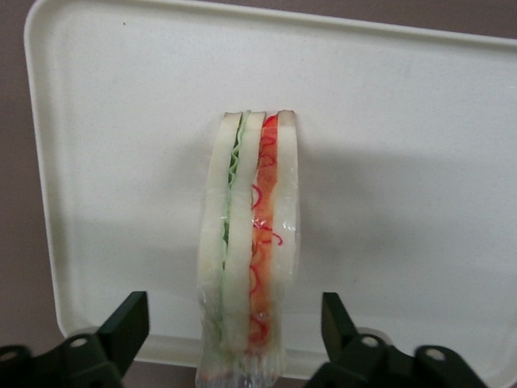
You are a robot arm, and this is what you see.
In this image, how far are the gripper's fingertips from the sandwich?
About 2.8 centimetres.
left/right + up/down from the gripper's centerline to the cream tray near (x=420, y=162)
12.0 centimetres right, 6.8 centimetres up.
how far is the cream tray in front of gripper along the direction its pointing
About 5.8 centimetres.
